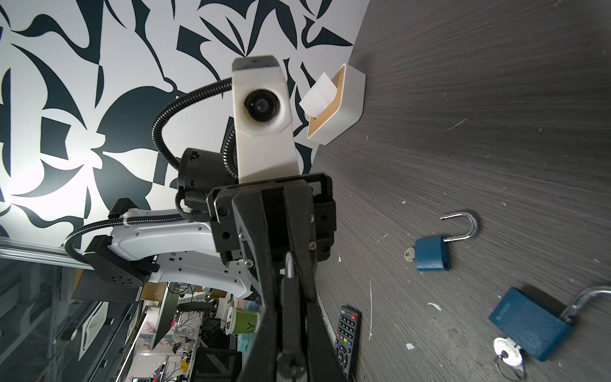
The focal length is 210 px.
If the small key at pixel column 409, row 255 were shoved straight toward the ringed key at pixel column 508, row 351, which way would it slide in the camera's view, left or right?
Right.
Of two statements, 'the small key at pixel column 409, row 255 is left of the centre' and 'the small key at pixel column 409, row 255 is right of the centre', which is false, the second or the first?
The first.
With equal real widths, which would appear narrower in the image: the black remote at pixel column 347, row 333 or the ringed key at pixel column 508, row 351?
The black remote.
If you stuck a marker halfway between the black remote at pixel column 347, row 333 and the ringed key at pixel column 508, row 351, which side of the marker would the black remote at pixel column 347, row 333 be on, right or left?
Left.
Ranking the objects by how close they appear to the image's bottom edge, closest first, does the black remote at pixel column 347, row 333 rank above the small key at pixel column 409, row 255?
Yes.
